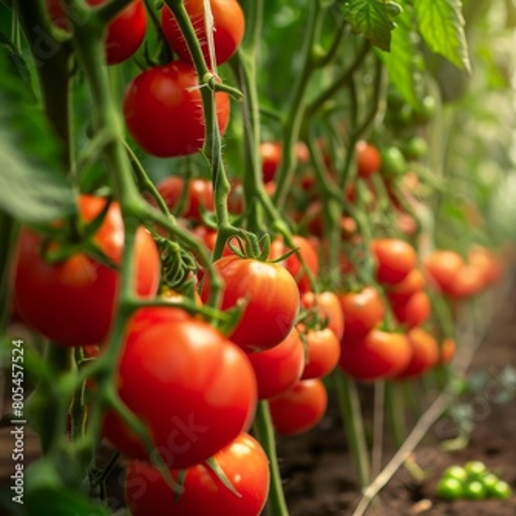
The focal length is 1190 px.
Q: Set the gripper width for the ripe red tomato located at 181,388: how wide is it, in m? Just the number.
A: 0.070
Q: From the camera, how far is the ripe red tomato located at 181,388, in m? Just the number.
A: 0.528
